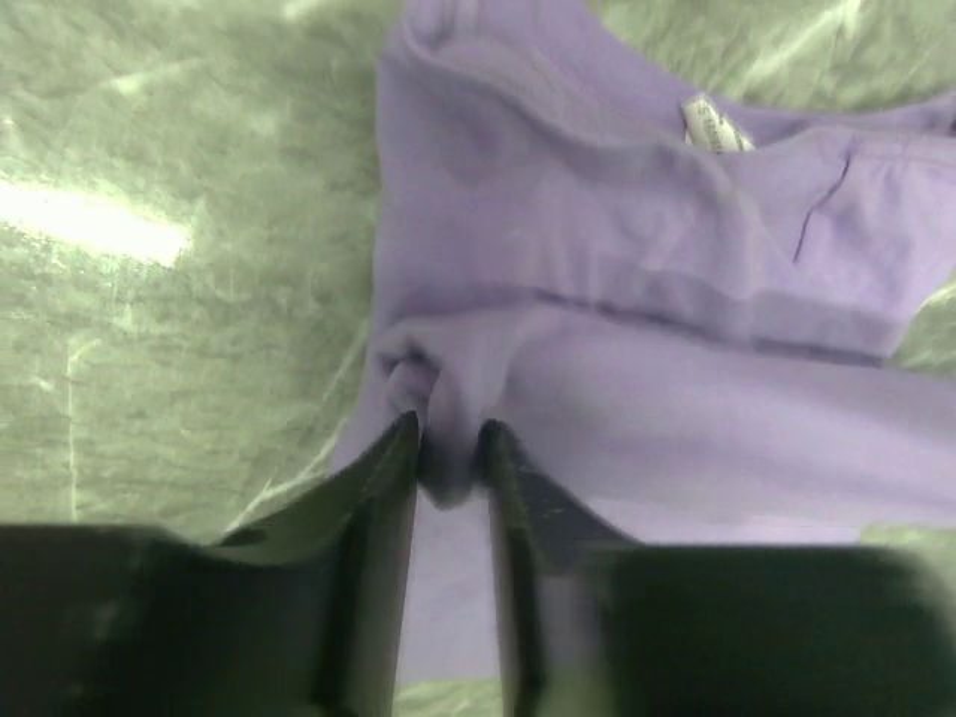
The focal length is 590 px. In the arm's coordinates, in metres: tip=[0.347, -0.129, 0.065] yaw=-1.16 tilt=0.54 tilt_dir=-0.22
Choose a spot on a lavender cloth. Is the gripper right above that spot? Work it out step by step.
Lavender cloth: pixel (678, 314)
Where the gripper would land: (450, 426)
Offset right in the picture ≈ 0.095 m
Offset up in the picture ≈ 0.006 m
Picture right, in the arm's axes = (cos(yaw), sin(yaw)) = (cos(-1.16), sin(-1.16)) = (0.399, -0.917)
Picture up, in the arm's axes = (-sin(yaw), cos(yaw)) = (0.917, 0.399)
Move = offset right · picture right + offset up · picture up = 0.095 · (0.399, -0.917) + 0.006 · (0.917, 0.399) = (0.043, -0.085) m
Goal = tip + move = (0.347, -0.129) + (0.043, -0.085) = (0.390, -0.214) m
Length of the move = √(0.043² + (-0.085)²) = 0.095 m
Lined up (within 0.02 m)? 0.095 ≥ 0.02, so no
